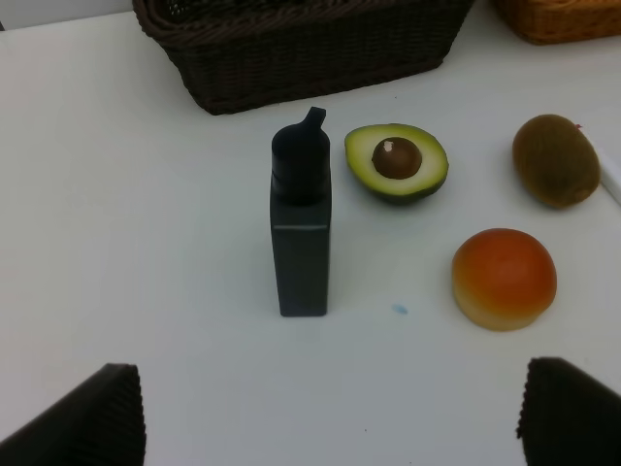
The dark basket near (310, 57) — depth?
The camera is 517 mm from the dark basket near (310, 57).
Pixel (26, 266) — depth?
The camera is 457 mm from pixel (26, 266).
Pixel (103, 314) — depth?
The camera is 430 mm from pixel (103, 314).
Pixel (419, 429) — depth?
The camera is 374 mm from pixel (419, 429).
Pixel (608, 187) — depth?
The camera is 491 mm from pixel (608, 187).
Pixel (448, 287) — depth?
The camera is 441 mm from pixel (448, 287).
